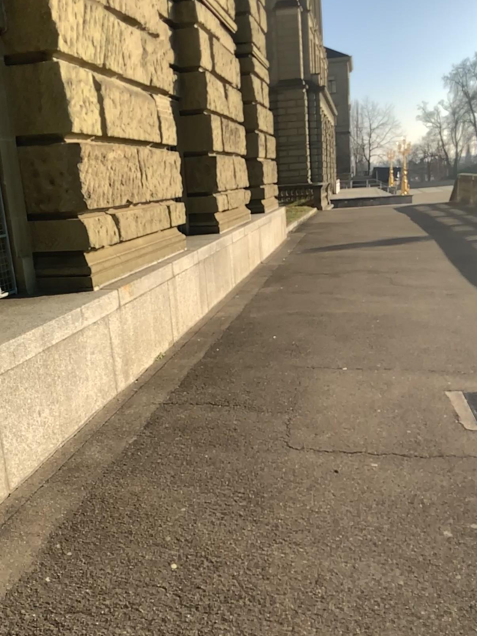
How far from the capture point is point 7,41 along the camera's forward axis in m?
4.04

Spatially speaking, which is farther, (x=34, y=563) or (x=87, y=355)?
(x=87, y=355)

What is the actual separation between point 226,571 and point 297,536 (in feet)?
1.19

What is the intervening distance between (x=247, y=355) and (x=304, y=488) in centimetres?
208

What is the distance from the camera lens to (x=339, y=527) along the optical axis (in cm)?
264

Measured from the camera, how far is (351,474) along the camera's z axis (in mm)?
3087

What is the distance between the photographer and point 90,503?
291 cm

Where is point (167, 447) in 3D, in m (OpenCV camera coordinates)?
(-0.39, 0.72, 3.47)

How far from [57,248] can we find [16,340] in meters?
1.38

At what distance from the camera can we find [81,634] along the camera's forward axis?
209 centimetres

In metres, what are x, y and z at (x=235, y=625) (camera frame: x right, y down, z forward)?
(-0.01, 1.03, 2.10)

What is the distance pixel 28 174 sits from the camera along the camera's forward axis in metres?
4.26

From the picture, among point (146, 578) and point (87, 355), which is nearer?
point (146, 578)

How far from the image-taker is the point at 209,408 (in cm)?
398

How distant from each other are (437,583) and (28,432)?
80.4 inches

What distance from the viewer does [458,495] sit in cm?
287

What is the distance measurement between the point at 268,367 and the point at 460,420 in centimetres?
153

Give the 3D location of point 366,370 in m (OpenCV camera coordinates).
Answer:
(0.93, 0.38, 4.55)

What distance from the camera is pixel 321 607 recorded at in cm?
216

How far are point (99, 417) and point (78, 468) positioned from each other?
25.4 inches
